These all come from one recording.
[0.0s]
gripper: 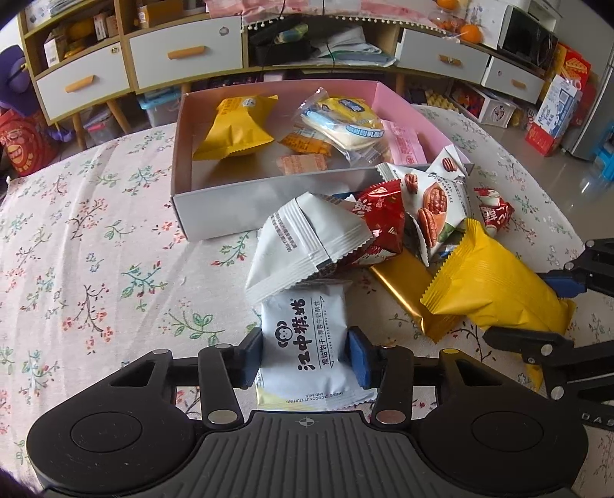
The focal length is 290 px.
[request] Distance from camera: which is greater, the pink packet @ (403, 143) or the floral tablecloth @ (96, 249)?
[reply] the pink packet
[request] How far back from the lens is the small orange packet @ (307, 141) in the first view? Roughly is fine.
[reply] approx. 250 millimetres
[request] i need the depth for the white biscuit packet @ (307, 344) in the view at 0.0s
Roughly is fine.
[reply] approx. 138 millimetres
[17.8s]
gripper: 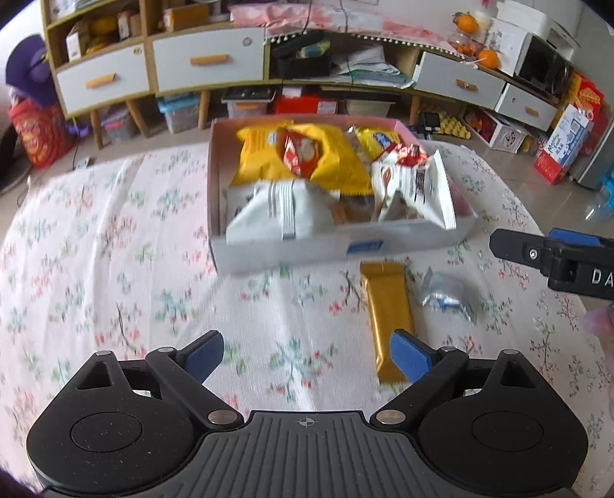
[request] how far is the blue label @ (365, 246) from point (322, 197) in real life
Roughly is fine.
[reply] approx. 63 millimetres
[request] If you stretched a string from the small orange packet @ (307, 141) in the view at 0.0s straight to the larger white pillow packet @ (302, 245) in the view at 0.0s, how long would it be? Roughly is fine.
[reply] approx. 147 millimetres
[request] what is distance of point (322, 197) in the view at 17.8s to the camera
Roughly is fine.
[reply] approx. 204 millimetres
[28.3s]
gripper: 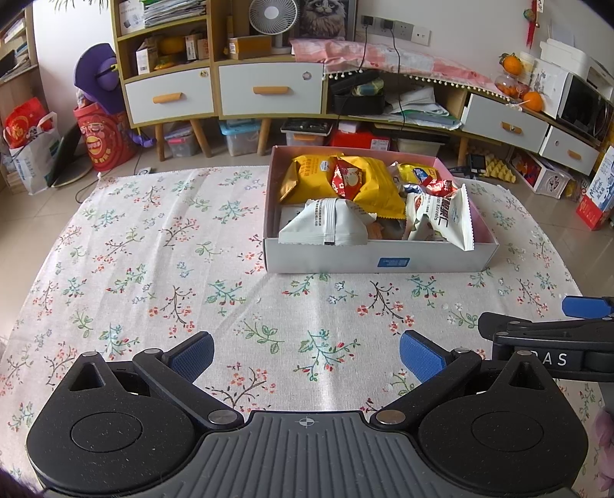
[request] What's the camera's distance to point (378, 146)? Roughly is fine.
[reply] approx. 1042 millimetres
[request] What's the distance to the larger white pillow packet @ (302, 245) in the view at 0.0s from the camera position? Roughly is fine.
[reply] approx. 148 millimetres
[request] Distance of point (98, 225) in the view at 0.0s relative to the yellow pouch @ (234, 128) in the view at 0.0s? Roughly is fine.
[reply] approx. 157 millimetres
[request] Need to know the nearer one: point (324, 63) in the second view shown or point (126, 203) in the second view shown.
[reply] point (126, 203) in the second view shown
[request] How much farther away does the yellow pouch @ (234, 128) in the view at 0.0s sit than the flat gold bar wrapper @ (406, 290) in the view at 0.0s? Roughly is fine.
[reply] approx. 49 millimetres
